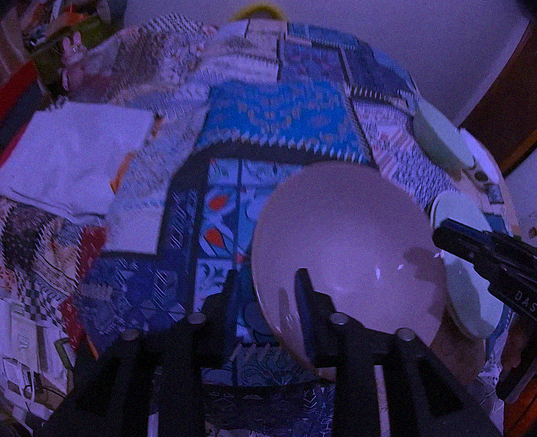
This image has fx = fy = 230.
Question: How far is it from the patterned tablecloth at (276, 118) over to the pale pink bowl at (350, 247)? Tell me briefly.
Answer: They're about 17.4 cm apart.

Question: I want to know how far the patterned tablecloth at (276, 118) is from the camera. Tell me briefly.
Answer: 25.2 cm.

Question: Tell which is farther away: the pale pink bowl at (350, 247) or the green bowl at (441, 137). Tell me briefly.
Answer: The more distant is the green bowl.

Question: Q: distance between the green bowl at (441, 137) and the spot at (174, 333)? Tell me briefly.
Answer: The distance is about 37.0 cm.

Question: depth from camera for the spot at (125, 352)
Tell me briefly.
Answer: Its depth is about 5.3 cm.

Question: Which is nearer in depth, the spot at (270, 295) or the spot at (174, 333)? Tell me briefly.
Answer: The spot at (174, 333), it seems.

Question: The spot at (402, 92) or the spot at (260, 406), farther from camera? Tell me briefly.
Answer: That would be the spot at (402, 92).

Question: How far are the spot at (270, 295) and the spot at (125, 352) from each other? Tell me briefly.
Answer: approx 8.1 cm

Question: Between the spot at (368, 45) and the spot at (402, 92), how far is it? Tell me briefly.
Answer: Best guess: 29.9 cm.

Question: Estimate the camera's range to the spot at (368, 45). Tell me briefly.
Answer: Approximately 57.7 cm.

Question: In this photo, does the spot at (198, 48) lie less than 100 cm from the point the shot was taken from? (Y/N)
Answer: Y

